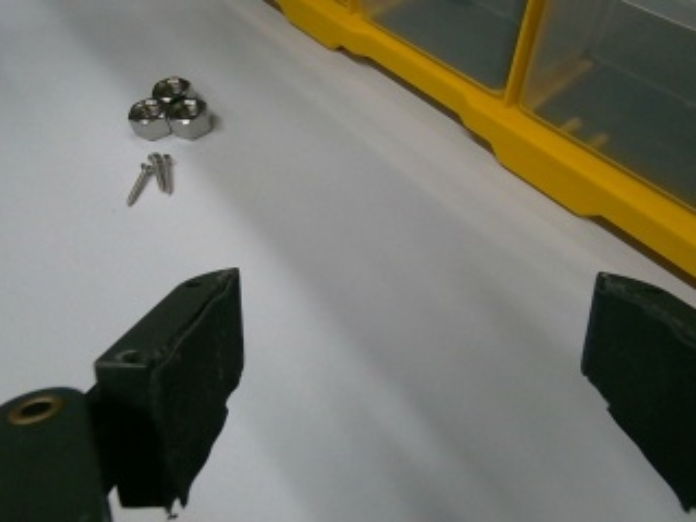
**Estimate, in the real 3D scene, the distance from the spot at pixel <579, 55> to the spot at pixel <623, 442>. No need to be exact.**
6 in.

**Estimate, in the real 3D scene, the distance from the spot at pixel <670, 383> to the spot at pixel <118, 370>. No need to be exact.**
3 in.

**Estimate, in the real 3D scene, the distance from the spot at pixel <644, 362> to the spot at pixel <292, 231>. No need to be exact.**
6 in.

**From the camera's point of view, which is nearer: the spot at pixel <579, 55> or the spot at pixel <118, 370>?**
The spot at pixel <118, 370>.

